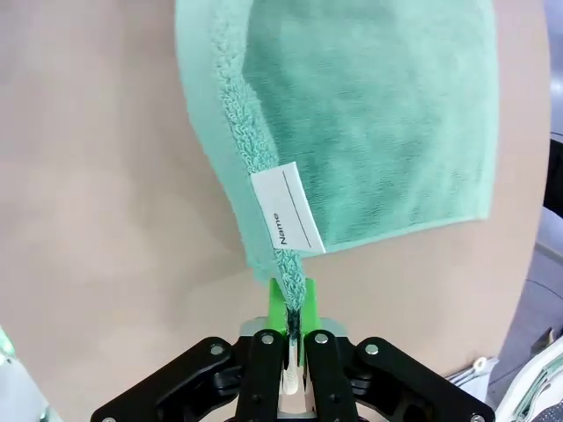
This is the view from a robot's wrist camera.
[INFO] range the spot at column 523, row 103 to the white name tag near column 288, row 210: 11.3 inches
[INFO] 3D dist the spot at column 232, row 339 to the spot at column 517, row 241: 12.7 inches
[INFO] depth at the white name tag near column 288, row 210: 4.8 inches
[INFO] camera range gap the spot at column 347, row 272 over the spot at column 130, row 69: 3.2 inches
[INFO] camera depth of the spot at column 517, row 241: 11.6 inches
